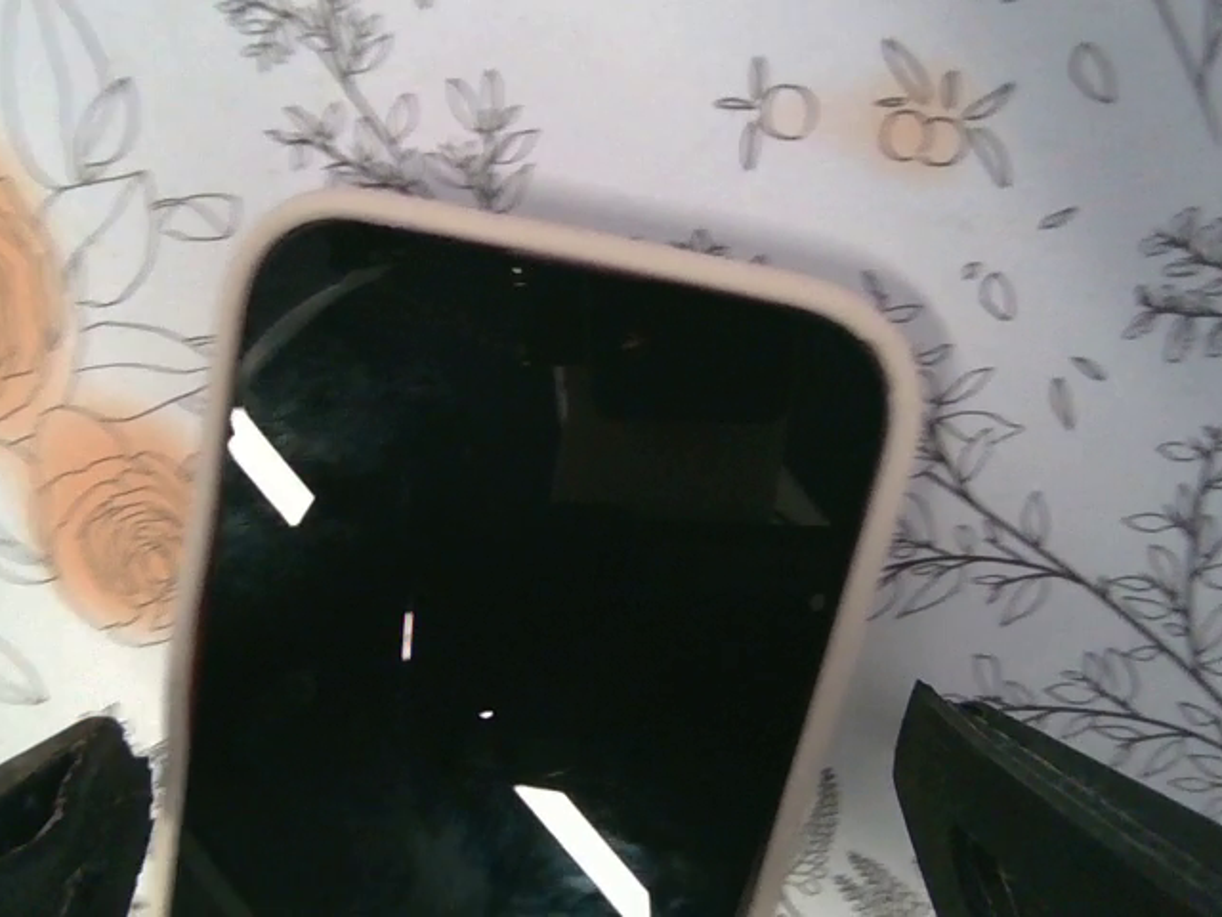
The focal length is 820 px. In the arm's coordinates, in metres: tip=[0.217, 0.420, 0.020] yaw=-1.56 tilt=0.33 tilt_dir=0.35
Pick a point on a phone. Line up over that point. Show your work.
Phone: pixel (529, 575)
Spot straight below the gripper: (544, 733)
Gap right in the picture ≈ -0.002 m
Gap up in the picture ≈ 0.020 m
Picture right, in the arm's axes = (cos(yaw), sin(yaw)) = (cos(-1.56), sin(-1.56)) = (0.011, -1.000)
Picture up, in the arm's axes = (-sin(yaw), cos(yaw)) = (1.000, 0.011)
Move = gap right × picture right + gap up × picture up = -0.002 × (0.011, -1.000) + 0.020 × (1.000, 0.011) = (0.020, 0.002) m
New position = tip + move = (0.217, 0.420) + (0.020, 0.002) = (0.237, 0.422) m
Distance to move = √(0.020² + 0.002²) = 0.02010 m
Lined up to begin with (within 0.02 m)? 0.02010 ≥ 0.02, so no
